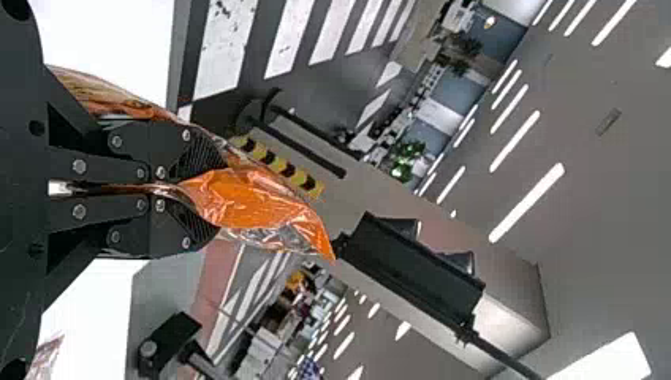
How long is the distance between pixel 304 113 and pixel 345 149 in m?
1.180

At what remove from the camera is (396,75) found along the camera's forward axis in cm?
801.1

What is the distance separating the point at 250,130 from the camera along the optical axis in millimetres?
2761

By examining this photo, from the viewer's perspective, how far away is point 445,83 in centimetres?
1404.1

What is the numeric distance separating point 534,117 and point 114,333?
246.51 inches

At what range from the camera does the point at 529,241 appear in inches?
134.24

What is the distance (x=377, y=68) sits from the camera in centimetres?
583.3

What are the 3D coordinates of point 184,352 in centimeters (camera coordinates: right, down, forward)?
(-156.8, 170.1, 352.9)

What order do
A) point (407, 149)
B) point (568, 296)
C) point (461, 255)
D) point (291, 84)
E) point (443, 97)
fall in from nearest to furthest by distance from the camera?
point (461, 255), point (568, 296), point (291, 84), point (407, 149), point (443, 97)

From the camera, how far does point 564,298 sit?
8.031 feet

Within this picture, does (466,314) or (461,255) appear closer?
(466,314)

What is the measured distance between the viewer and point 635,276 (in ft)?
6.569

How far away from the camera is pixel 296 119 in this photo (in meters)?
2.906

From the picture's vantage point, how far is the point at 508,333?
2.468 m

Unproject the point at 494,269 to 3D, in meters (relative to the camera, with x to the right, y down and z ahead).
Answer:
(1.256, 0.646, 2.701)

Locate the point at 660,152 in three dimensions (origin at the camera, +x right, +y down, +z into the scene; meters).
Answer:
(2.302, -0.252, 2.410)

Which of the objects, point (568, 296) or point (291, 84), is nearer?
point (568, 296)

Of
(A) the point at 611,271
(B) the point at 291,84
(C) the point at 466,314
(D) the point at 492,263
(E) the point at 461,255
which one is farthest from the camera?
(B) the point at 291,84

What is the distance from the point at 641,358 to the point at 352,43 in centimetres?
356.4

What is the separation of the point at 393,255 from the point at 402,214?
1.078 metres

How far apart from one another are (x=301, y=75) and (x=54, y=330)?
2761 mm

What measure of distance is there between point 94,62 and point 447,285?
1686mm

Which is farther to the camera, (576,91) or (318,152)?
(576,91)
